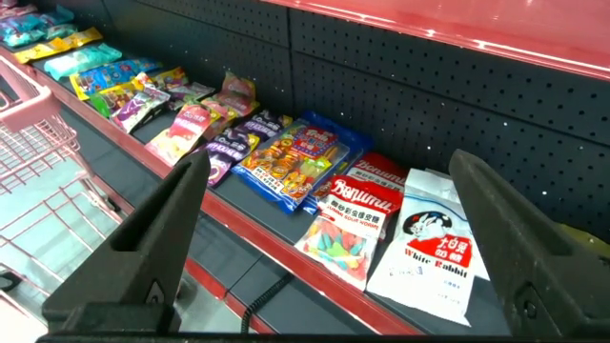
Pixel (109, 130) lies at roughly 80.0 cm from the camera.
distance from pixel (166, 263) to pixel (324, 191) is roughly 50.5 cm
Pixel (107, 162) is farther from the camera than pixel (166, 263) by 116.6 cm.
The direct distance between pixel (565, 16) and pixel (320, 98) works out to 56.5 cm.
